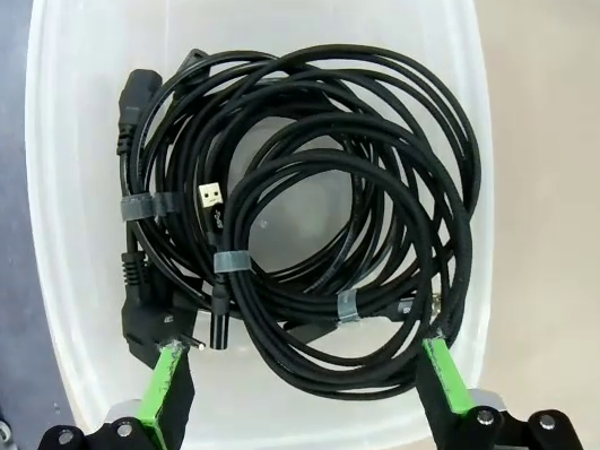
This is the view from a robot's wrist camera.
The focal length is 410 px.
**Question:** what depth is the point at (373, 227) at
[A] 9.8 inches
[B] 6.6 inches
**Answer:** A

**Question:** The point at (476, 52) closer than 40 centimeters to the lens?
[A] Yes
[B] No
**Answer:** A

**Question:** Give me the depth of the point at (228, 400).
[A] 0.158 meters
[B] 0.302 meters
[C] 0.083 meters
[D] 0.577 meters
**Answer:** B

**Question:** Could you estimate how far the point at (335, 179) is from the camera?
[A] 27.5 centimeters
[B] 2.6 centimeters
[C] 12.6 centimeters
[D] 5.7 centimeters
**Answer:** A

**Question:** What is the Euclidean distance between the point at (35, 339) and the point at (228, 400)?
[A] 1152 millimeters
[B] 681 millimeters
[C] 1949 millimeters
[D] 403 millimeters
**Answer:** A

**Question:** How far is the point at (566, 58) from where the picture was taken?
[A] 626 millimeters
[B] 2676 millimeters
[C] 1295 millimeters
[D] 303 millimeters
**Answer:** D

